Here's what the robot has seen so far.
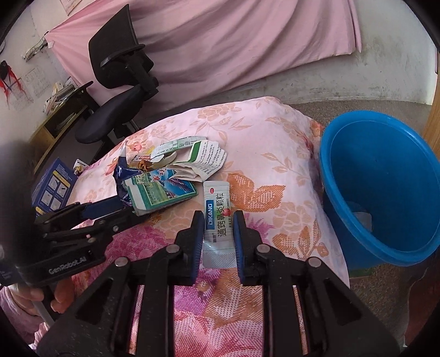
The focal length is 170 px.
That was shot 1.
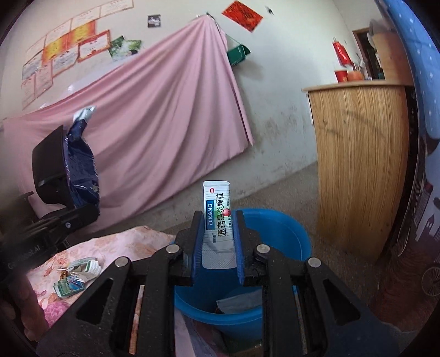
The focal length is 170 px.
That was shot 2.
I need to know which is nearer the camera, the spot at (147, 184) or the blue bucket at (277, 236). the blue bucket at (277, 236)
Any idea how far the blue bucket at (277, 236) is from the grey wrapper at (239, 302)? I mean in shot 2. 9.2in
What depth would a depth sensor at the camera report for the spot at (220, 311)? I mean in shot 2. 12.9in
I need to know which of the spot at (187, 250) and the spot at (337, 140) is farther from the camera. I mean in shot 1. the spot at (337, 140)
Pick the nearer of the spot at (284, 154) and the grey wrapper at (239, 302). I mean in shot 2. the grey wrapper at (239, 302)
